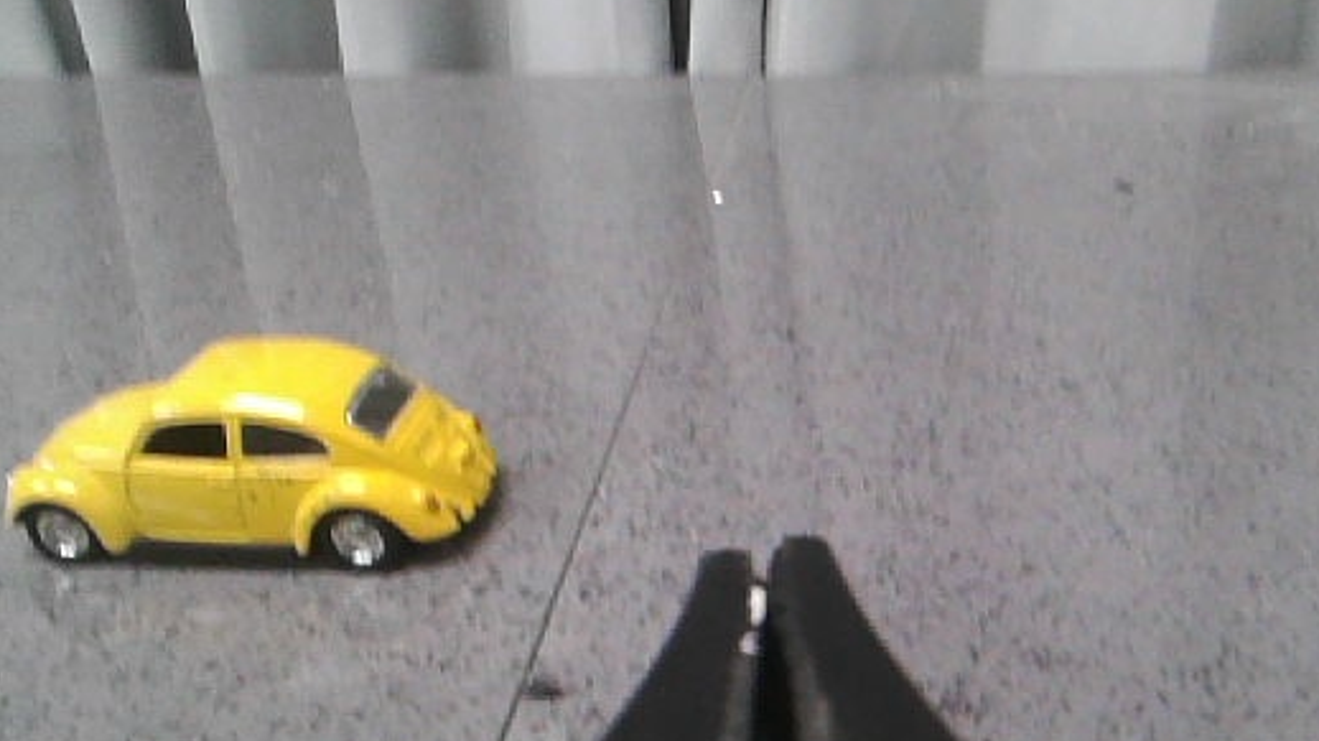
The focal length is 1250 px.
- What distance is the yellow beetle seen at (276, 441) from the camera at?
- 27.5 cm
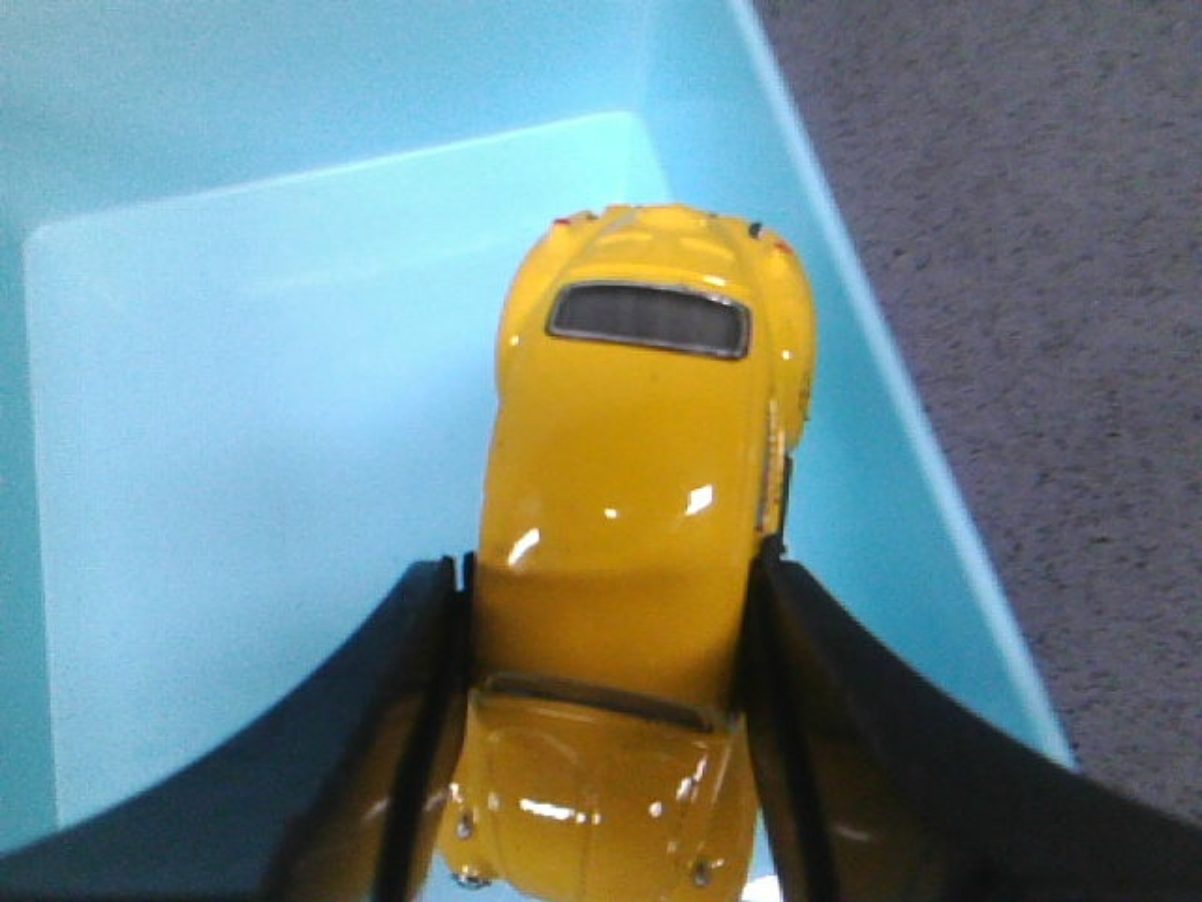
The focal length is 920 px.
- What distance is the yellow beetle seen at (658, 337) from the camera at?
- 11.8 cm
